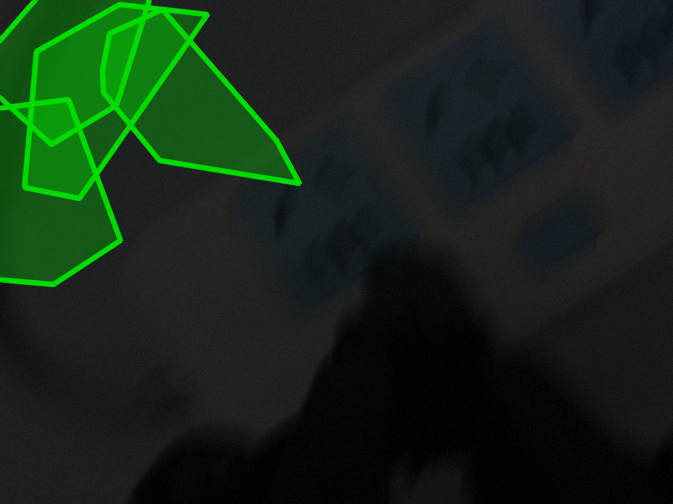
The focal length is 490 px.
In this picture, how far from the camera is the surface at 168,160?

152 millimetres, roughly.

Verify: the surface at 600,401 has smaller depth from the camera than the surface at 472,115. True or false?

false

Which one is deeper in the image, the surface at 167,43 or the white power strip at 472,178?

Looks like the surface at 167,43.

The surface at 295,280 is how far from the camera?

It's about 114 millimetres away.

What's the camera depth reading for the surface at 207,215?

Approximately 118 millimetres.

